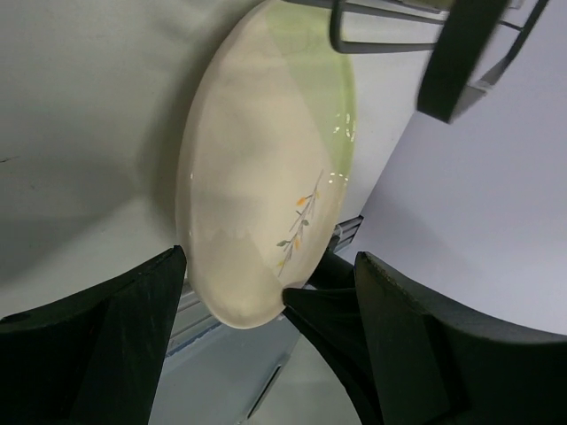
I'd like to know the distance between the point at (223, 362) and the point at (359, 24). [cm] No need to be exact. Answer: 41
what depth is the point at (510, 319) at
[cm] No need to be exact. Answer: 70
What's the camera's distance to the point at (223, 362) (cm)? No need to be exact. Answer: 45
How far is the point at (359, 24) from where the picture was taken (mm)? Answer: 278
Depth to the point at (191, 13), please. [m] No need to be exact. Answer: 0.15
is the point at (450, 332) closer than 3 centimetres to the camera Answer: No.
